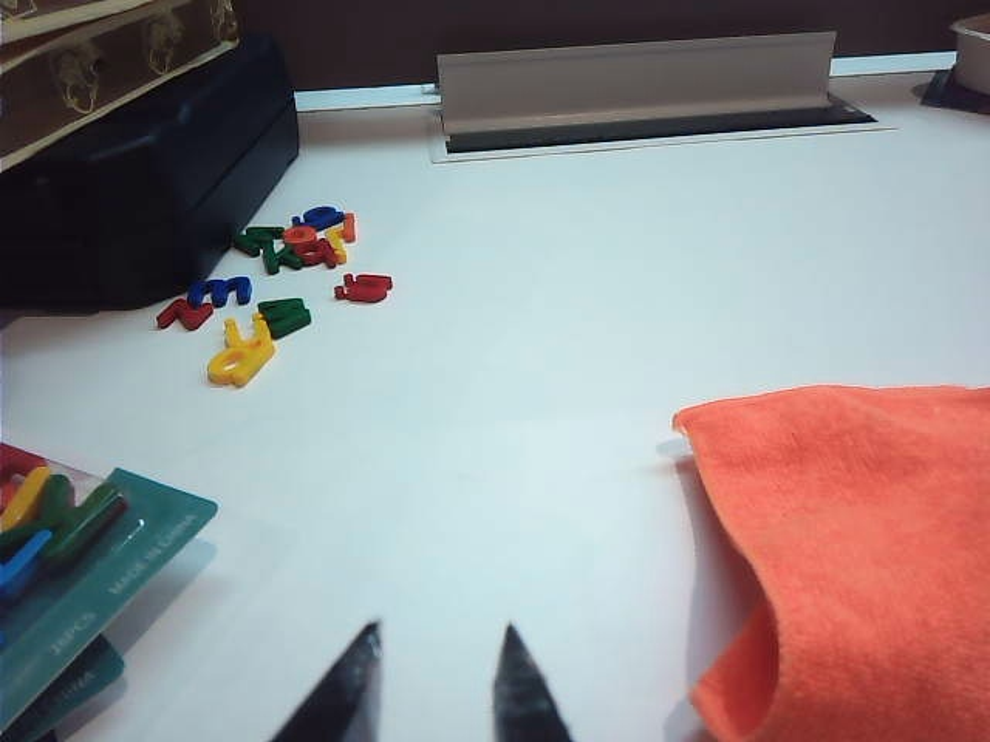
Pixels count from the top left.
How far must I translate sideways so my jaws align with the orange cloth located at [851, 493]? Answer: 12.5 cm right
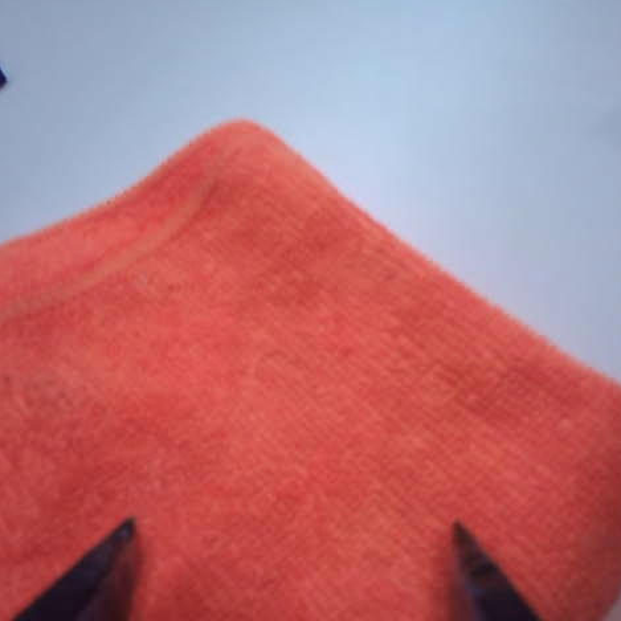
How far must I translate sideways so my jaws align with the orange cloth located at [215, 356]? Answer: 2.3 cm left
